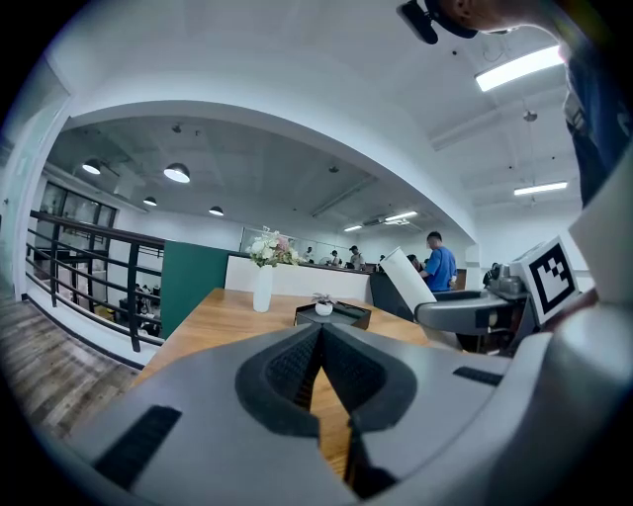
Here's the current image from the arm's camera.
Where along the depth axis is point (262, 204), counting from the camera?
4.89 meters

At what distance from the camera does the raised case at (406, 282) appear?
0.15 meters

What's the distance from my viewpoint to point (232, 132)?
2.20 meters

Report the depth value at point (263, 146).
2.66 meters

Point (235, 197) is it farther from camera than point (347, 143)? Yes or no?
yes

From where this photo was taken, how far away is point (288, 150)?
2.79 meters

how about point (191, 198), is it farther than 2 meters from the camera
Yes or no?
yes

